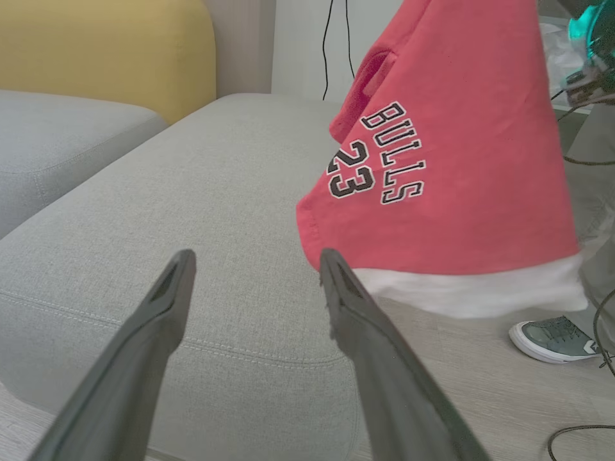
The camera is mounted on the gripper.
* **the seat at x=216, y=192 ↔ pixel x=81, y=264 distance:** 228 mm
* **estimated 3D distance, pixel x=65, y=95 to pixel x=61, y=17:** 265 mm
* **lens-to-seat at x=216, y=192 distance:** 509 mm
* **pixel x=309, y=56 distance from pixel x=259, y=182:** 987 mm
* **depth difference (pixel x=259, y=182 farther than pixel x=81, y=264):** 195 mm
